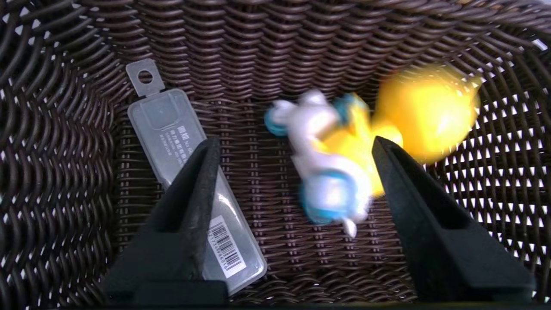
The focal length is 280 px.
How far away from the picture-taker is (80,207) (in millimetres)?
143

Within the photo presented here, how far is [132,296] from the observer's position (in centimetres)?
6.1

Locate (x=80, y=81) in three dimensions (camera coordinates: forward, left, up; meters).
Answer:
(0.145, 0.102, 0.038)

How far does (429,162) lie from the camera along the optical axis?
7.86 inches

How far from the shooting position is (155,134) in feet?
0.540

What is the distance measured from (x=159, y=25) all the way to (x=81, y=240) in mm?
117

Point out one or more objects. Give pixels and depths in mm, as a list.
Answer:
- grey barcoded case [170, 148]: 165 mm

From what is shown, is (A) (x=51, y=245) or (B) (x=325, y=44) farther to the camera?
(B) (x=325, y=44)

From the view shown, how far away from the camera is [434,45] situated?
0.544ft

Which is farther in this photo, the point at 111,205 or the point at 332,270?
the point at 332,270

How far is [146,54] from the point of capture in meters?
0.157

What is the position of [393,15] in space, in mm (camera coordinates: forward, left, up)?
(141, -62, 70)

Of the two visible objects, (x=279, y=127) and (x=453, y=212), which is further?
(x=279, y=127)

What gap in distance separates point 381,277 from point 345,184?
0.082m

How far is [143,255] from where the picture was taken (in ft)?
0.224

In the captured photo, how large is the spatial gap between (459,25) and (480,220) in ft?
0.432

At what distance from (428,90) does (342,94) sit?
0.186ft

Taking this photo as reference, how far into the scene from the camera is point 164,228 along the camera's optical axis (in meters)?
0.078
